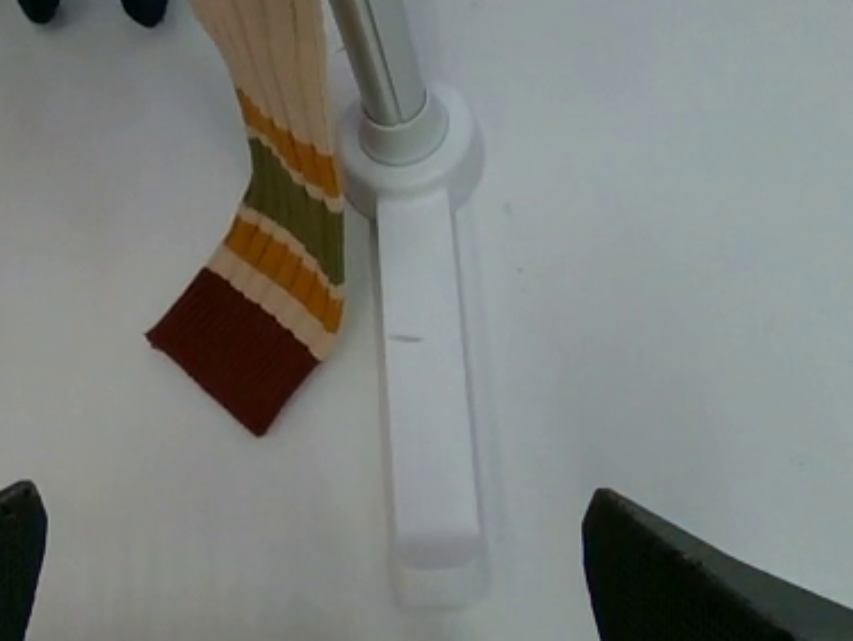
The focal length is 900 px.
Would pulling the argyle sock seen at 256,320 to the left bring it closer to the centre of the photo?
(A) no (B) yes
(A)
Does the argyle sock seen at 256,320 appear somewhere other than left of the photo's centre?
(A) yes (B) no
(B)
